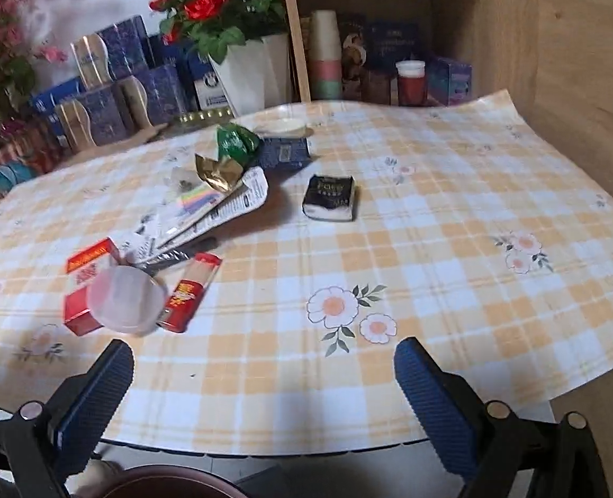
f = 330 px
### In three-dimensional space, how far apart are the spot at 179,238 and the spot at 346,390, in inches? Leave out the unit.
8.4

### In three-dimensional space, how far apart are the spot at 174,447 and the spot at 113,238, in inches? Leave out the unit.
10.6

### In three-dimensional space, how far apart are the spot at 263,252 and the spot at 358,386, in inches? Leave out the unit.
6.1

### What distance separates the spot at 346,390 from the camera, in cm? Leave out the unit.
19.1

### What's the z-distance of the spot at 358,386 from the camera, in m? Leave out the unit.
0.193

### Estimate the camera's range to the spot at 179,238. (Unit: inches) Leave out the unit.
11.9

